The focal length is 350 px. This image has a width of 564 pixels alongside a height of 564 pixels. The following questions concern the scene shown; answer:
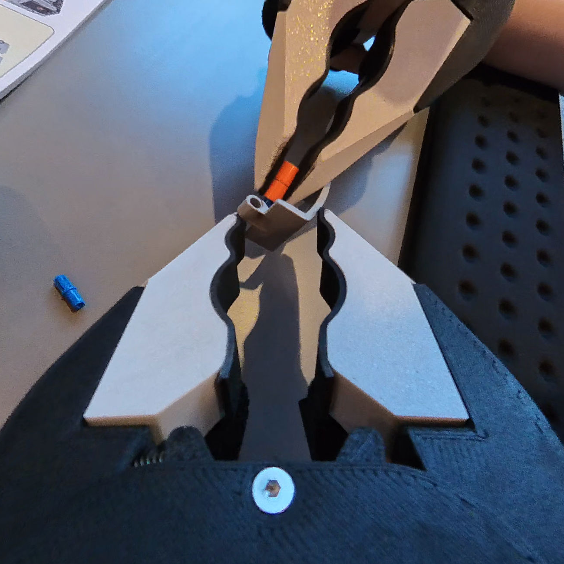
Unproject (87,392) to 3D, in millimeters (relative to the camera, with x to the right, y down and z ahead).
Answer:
(-38, 21, 71)

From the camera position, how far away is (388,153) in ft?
0.719

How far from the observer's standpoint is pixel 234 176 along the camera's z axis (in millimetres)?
184

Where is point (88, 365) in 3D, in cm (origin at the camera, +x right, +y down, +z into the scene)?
(-4.0, 1.7, 7.5)

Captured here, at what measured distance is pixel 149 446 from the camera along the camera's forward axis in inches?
2.63

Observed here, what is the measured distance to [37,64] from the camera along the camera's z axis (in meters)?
0.171

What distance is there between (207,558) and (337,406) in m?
0.035

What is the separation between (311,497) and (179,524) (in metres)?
0.018

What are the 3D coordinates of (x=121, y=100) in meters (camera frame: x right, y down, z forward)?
(-0.087, -0.099, 0.179)

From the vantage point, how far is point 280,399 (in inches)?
6.15

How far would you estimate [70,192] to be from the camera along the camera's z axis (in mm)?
158

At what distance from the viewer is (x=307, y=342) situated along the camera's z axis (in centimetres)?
16.7

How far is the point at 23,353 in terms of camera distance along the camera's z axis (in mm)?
136

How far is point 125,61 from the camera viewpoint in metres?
0.187
